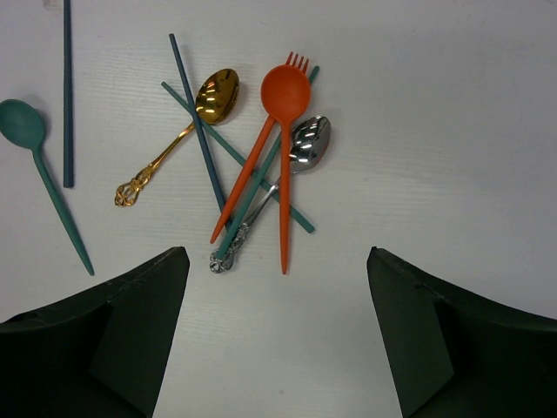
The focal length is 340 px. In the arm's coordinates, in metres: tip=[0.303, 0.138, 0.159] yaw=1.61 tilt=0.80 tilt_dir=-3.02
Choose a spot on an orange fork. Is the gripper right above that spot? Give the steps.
Orange fork: pixel (242, 178)
Spot straight below the gripper: (293, 220)
Error right in the image ≈ -0.044 m
Error up in the image ≈ 0.037 m
Image right, in the arm's axes = (cos(yaw), sin(yaw)) = (cos(1.61), sin(1.61)) = (-0.039, 0.999)
Image up, in the arm's axes = (-sin(yaw), cos(yaw)) = (-0.999, -0.039)
Move = error right × image right + error up × image up = -0.044 × (-0.039, 0.999) + 0.037 × (-0.999, -0.039) = (-0.035, -0.045) m
Target = tip + move = (0.303, 0.138) + (-0.035, -0.045) = (0.268, 0.093) m
Distance to move = √((-0.035)² + (-0.045)²) = 0.057 m
Lined up (within 0.02 m)? 0.057 ≥ 0.02, so no
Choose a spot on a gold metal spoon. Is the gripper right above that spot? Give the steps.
Gold metal spoon: pixel (215, 100)
Spot straight below the gripper: (293, 220)
Error right in the image ≈ -0.063 m
Error up in the image ≈ 0.102 m
Image right, in the arm's axes = (cos(yaw), sin(yaw)) = (cos(1.61), sin(1.61)) = (-0.039, 0.999)
Image up, in the arm's axes = (-sin(yaw), cos(yaw)) = (-0.999, -0.039)
Move = error right × image right + error up × image up = -0.063 × (-0.039, 0.999) + 0.102 × (-0.999, -0.039) = (-0.099, -0.067) m
Target = tip + move = (0.303, 0.138) + (-0.099, -0.067) = (0.204, 0.071) m
Distance to move = √((-0.099)² + (-0.067)²) = 0.120 m
Lined up (within 0.02 m)? 0.120 ≥ 0.02, so no
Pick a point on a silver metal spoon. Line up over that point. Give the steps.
Silver metal spoon: pixel (310, 137)
Spot straight below the gripper: (293, 220)
Error right in the image ≈ 0.015 m
Error up in the image ≈ 0.069 m
Image right, in the arm's axes = (cos(yaw), sin(yaw)) = (cos(1.61), sin(1.61)) = (-0.039, 0.999)
Image up, in the arm's axes = (-sin(yaw), cos(yaw)) = (-0.999, -0.039)
Move = error right × image right + error up × image up = 0.015 × (-0.039, 0.999) + 0.069 × (-0.999, -0.039) = (-0.070, 0.012) m
Target = tip + move = (0.303, 0.138) + (-0.070, 0.012) = (0.233, 0.150) m
Distance to move = √((-0.070)² + 0.012²) = 0.071 m
Already lined up (within 0.02 m)? 0.071 ≥ 0.02, so no
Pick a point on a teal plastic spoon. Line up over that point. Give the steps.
Teal plastic spoon: pixel (22, 125)
Spot straight below the gripper: (293, 220)
Error right in the image ≈ -0.250 m
Error up in the image ≈ 0.089 m
Image right, in the arm's axes = (cos(yaw), sin(yaw)) = (cos(1.61), sin(1.61)) = (-0.039, 0.999)
Image up, in the arm's axes = (-sin(yaw), cos(yaw)) = (-0.999, -0.039)
Move = error right × image right + error up × image up = -0.250 × (-0.039, 0.999) + 0.089 × (-0.999, -0.039) = (-0.079, -0.253) m
Target = tip + move = (0.303, 0.138) + (-0.079, -0.253) = (0.224, -0.115) m
Distance to move = √((-0.079)² + (-0.253)²) = 0.265 m
Already lined up (within 0.02 m)? 0.265 ≥ 0.02, so no
